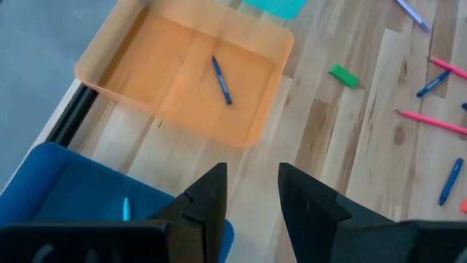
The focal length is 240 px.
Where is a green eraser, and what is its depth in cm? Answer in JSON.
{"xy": [338, 70], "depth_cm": 40.5}
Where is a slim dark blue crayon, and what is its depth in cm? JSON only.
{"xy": [445, 74], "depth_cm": 42.2}
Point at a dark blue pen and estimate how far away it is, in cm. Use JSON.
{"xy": [214, 61], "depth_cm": 39.2}
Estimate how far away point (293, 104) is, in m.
0.387
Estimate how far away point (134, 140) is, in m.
0.350
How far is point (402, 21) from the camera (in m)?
0.451
